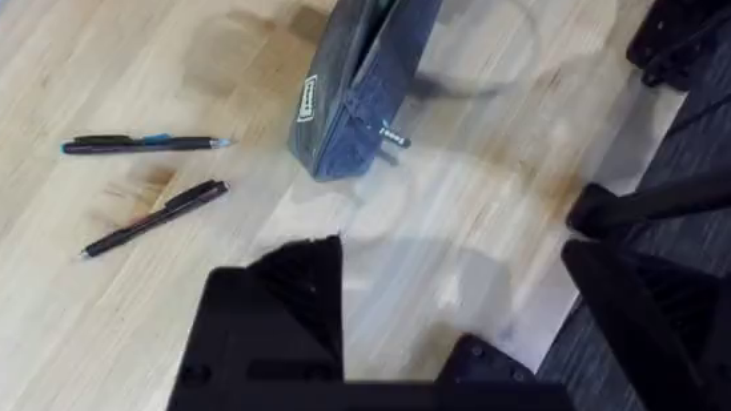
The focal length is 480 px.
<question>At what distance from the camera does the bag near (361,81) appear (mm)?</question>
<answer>350</answer>
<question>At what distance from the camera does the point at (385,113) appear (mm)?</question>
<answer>396</answer>
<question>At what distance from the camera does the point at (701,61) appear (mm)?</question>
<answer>460</answer>
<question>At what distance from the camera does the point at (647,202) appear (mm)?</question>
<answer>364</answer>
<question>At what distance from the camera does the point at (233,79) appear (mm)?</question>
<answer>438</answer>
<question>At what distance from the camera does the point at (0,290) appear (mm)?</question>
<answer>396</answer>
